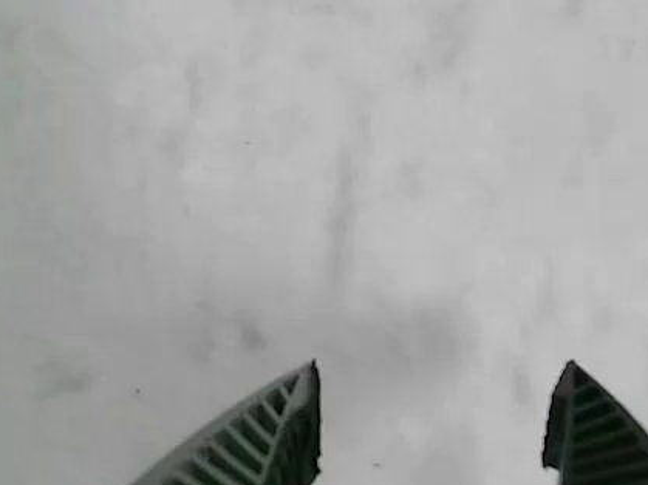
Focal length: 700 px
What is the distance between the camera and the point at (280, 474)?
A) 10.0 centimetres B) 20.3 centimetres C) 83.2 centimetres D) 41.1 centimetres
A
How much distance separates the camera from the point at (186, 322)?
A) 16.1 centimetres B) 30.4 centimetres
A
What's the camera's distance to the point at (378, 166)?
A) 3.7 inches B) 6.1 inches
B
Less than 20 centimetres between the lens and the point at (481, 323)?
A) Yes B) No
A
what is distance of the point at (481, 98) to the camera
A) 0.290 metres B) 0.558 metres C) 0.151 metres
C
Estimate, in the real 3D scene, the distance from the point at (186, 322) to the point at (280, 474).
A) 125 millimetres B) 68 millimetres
B
